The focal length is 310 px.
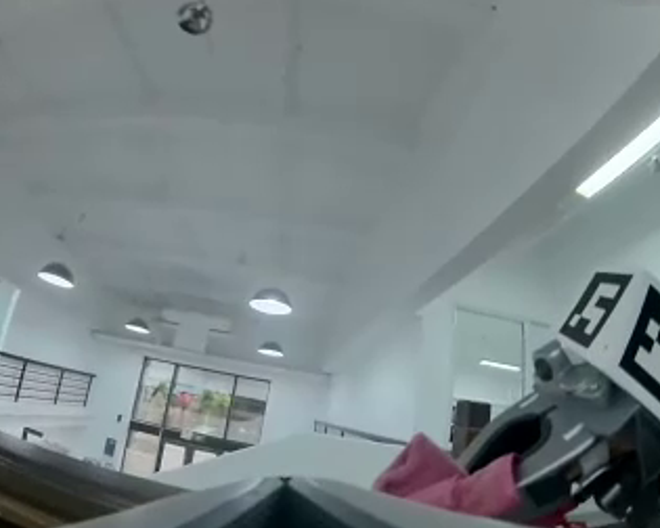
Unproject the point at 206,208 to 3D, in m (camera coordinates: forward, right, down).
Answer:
(3.713, -1.485, -0.717)

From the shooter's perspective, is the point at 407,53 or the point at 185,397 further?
the point at 185,397

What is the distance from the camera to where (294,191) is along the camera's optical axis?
135.41 inches

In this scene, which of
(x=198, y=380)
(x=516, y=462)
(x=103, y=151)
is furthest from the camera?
(x=198, y=380)

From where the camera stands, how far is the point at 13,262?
135.56 inches

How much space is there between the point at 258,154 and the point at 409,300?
1970mm

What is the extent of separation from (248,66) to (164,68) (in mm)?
695

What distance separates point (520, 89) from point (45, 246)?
19.540 feet

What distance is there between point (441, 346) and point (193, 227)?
3.345m

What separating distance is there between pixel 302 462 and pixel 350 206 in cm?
279.6

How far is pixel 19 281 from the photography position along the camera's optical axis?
143.22 inches

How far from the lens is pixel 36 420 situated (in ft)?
12.128

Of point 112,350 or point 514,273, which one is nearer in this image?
point 514,273

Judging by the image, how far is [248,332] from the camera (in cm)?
589.2

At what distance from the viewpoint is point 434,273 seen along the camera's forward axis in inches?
80.87

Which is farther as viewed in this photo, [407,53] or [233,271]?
[233,271]

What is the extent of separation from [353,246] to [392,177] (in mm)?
1220

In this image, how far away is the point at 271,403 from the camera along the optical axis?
602.6 cm

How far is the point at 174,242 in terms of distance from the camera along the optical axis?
4337mm

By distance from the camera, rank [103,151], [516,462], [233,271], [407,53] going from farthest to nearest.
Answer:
[233,271] → [103,151] → [407,53] → [516,462]

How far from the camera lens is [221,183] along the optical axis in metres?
3.376

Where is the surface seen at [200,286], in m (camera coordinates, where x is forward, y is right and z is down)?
(5.462, -2.363, 0.353)

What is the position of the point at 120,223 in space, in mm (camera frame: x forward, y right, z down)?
(3942, -2917, -686)
